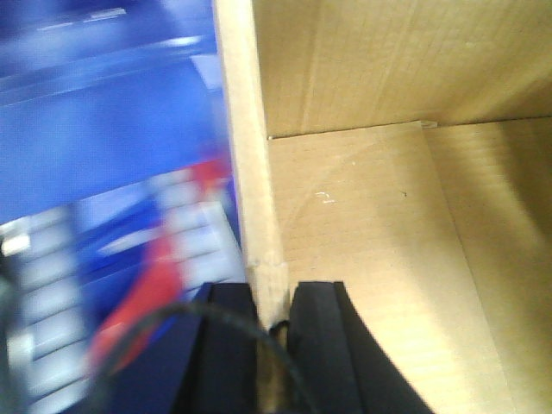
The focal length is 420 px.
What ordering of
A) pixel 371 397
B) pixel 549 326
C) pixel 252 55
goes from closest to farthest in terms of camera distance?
pixel 371 397
pixel 252 55
pixel 549 326

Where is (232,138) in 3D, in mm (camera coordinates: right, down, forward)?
(-8, -13, 107)

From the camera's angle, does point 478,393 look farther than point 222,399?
Yes

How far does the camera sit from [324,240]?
12.29 inches

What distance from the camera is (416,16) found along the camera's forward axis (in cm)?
24.5

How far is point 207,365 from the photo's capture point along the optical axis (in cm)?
7.9

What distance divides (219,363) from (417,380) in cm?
24.8

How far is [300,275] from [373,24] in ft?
0.566

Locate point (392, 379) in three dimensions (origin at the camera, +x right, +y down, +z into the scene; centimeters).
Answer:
(2.1, 3.2, 7.2)

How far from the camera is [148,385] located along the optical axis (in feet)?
0.223

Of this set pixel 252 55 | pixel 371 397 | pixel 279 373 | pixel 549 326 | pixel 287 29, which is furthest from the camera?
pixel 549 326

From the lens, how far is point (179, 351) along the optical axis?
7.8 cm

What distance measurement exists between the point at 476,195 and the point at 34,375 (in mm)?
396

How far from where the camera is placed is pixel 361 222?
12.80 inches

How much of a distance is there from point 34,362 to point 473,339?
35.6cm

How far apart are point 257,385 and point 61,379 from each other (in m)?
0.357

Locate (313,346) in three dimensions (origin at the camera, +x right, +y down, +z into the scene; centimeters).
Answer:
(0.9, 3.0, 8.1)

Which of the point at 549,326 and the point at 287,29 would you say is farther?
the point at 549,326

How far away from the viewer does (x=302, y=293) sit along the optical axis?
0.321 ft

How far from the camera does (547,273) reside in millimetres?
305

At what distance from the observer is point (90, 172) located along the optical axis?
507 mm
